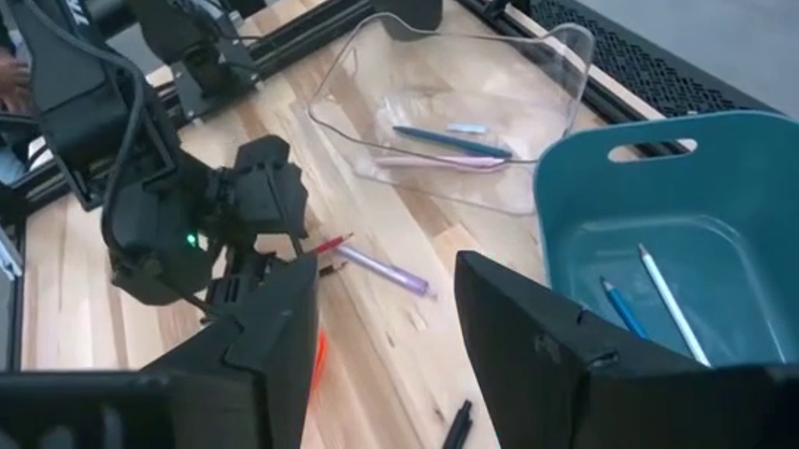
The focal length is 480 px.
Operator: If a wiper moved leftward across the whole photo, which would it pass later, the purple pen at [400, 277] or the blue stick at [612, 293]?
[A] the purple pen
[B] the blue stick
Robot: A
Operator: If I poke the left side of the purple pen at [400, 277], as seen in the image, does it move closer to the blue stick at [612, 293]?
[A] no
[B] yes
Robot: B
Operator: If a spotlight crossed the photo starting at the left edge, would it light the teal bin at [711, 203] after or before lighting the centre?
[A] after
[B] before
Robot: A
